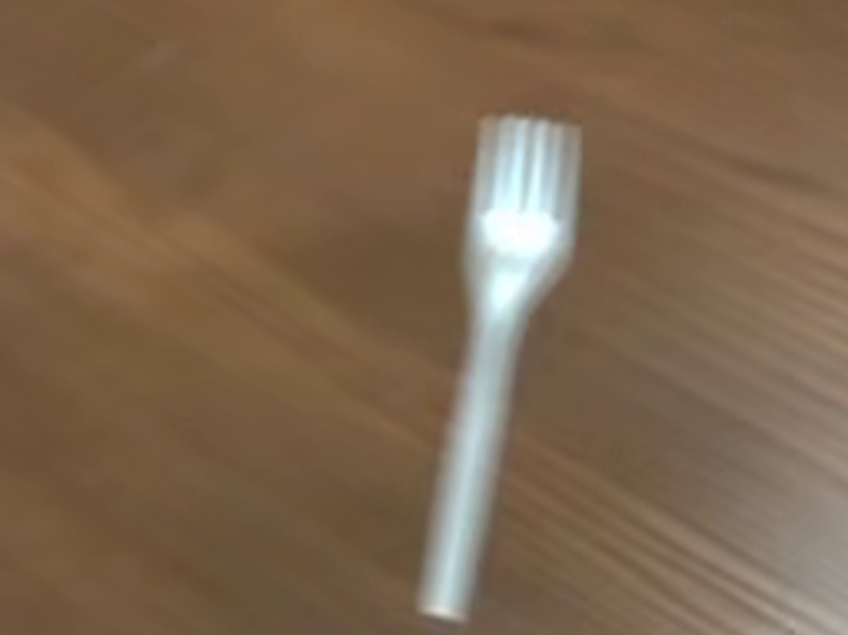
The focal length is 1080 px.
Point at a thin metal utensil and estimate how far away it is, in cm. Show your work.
Position in the image: (520, 234)
Edge pixels: (471, 599), (535, 118)
Apparent span = √((535 - 471)² + (599 - 118)²) = 485 px
True span ≈ 16.9 cm
Distance = focal length × true span / apparent span = 1080 × 16.9 / 485 = 37.6 cm
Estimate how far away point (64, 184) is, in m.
0.40
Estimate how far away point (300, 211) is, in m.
0.39
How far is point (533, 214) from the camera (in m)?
0.38
